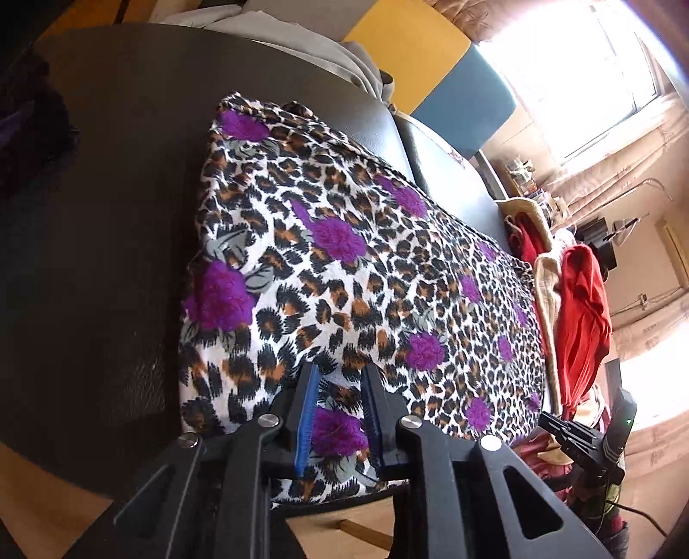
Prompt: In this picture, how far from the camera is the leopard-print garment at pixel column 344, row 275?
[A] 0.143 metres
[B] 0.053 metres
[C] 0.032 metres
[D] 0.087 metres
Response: A

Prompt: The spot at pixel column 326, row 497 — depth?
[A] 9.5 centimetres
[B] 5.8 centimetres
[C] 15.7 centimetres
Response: A

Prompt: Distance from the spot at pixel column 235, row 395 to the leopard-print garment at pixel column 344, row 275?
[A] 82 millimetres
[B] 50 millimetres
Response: A

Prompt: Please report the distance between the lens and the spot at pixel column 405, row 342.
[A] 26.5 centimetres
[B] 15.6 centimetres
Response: B

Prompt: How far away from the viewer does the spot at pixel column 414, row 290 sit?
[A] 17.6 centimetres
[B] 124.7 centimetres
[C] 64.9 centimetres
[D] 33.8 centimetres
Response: A

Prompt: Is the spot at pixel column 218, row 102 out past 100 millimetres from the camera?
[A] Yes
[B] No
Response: A

